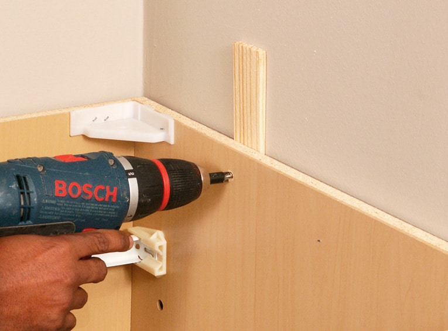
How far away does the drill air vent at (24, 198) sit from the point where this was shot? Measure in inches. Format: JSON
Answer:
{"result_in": 31.7}
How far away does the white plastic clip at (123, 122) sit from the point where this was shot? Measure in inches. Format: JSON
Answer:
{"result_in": 39.7}
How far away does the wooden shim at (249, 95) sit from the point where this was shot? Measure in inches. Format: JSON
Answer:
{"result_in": 34.0}
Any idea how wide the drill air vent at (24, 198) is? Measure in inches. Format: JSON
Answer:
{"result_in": 0.3}
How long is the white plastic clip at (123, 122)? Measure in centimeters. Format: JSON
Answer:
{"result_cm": 10.4}
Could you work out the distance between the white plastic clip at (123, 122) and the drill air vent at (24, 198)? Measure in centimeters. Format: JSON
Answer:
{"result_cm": 22.3}
